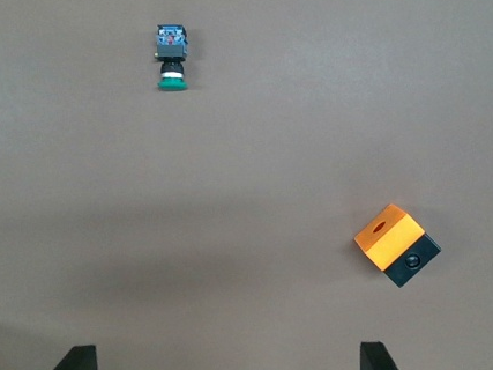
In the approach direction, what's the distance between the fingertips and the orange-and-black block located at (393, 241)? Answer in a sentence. That'd be 38.1cm.
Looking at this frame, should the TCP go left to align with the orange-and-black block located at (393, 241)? No
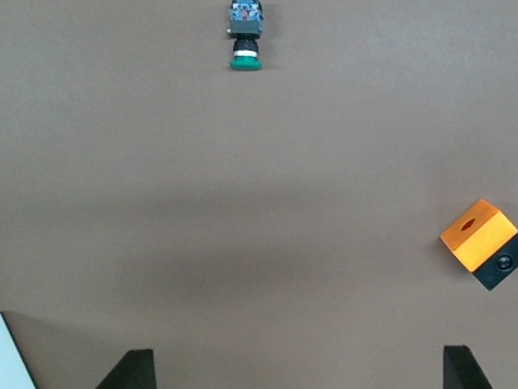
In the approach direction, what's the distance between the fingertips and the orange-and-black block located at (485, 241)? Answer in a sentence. That'd be 38.4cm.
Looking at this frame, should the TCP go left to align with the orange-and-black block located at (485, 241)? No
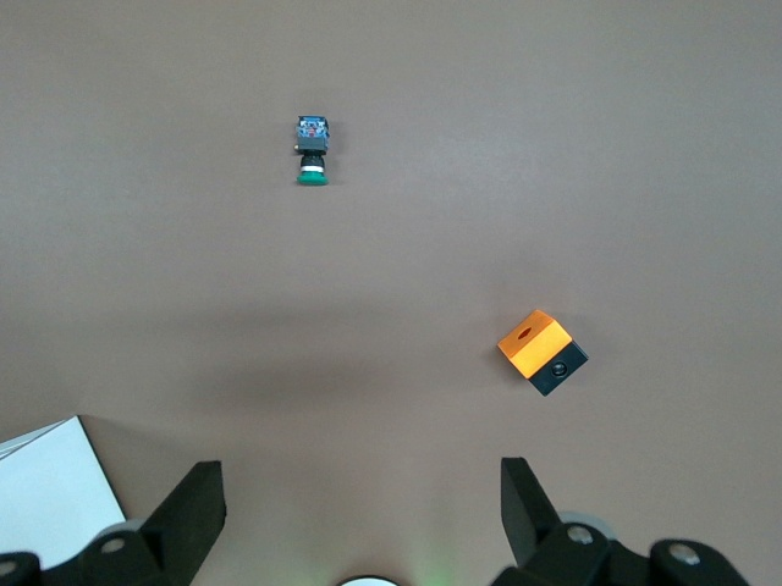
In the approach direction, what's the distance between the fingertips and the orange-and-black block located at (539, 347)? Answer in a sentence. That'd be 39.1cm.
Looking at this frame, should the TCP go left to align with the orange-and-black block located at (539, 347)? No
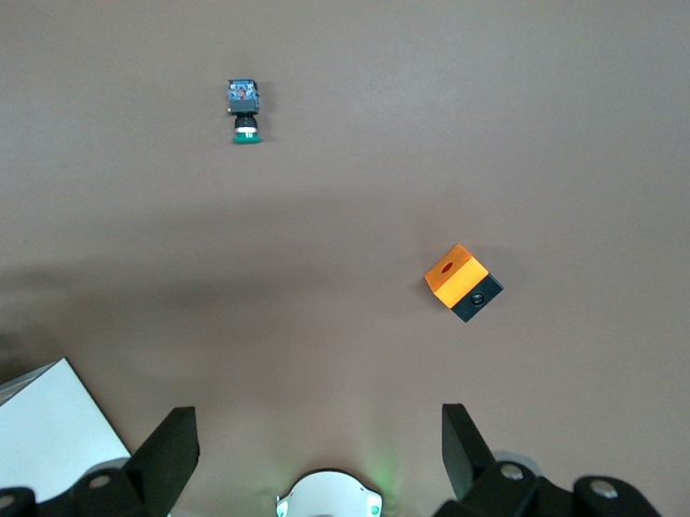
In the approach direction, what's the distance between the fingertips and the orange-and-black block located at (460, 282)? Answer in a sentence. That'd be 39.4cm.
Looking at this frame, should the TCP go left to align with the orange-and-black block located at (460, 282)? No
